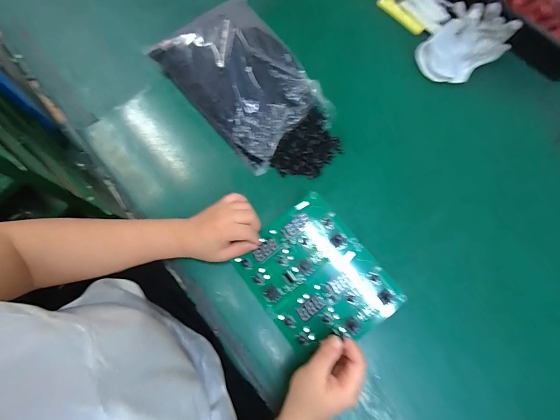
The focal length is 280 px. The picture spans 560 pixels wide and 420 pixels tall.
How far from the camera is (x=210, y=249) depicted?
1.253 feet

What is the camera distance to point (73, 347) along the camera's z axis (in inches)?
8.92

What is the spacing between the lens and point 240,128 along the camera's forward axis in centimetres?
46.4

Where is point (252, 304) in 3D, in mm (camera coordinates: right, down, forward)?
(-39, 136, 404)

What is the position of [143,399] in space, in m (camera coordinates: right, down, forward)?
(-0.117, 0.162, 0.241)

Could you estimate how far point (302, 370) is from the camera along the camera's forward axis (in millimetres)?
330

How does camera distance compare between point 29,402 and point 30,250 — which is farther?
point 30,250

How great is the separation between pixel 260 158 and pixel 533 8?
0.614 metres

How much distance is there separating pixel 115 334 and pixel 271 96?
1.269ft

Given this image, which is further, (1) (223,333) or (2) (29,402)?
(1) (223,333)

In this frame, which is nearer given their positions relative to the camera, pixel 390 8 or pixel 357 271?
pixel 357 271

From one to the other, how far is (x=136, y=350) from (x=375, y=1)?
2.454ft

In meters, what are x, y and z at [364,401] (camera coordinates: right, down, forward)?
(0.114, 0.258, 0.380)

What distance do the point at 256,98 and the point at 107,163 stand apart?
0.875ft

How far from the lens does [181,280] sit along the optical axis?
422 mm

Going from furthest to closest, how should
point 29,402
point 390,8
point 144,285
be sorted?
1. point 390,8
2. point 144,285
3. point 29,402

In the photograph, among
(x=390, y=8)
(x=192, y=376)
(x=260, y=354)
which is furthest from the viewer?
(x=390, y=8)

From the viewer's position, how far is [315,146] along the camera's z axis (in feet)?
1.560

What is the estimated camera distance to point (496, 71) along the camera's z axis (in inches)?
22.40

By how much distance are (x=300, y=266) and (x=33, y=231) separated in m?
0.340

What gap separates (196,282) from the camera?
0.415 metres

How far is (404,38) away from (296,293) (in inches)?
22.56

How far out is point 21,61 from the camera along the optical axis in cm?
51.5
